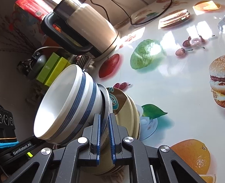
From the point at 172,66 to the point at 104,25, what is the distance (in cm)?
26.4

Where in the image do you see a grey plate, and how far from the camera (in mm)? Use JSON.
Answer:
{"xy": [106, 99], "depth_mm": 145}

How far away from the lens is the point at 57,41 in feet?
0.897

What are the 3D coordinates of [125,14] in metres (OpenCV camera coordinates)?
(0.067, -0.356, 0.464)

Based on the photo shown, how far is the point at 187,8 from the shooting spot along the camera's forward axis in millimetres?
198

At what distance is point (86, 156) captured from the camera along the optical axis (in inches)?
2.68

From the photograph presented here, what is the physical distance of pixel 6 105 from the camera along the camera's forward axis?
72.9 cm

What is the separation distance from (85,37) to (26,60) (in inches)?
15.32

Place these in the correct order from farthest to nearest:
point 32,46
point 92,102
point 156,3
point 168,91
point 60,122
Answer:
point 32,46 → point 156,3 → point 168,91 → point 92,102 → point 60,122

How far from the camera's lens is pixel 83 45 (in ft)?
1.108

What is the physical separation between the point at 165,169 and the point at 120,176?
11.7cm

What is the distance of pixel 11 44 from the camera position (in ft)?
2.063

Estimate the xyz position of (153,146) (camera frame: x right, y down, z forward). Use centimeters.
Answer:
(5.4, 7.1, 13.3)

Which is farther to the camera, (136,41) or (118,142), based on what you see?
(136,41)

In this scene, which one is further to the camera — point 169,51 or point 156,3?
point 156,3

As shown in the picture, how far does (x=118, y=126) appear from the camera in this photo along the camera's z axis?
99mm

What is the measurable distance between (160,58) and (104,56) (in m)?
0.217

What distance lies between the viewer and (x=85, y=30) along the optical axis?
0.311 metres
